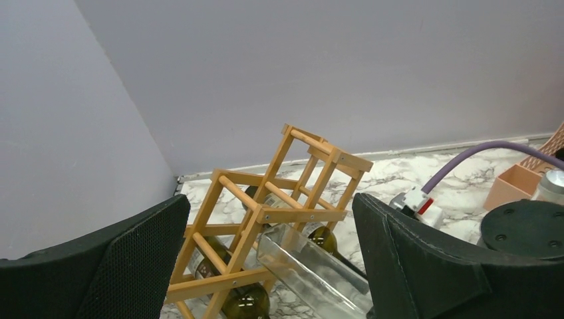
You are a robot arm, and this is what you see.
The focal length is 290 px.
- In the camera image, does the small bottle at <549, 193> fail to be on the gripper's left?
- Yes.
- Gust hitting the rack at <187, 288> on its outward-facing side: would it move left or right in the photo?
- Right.
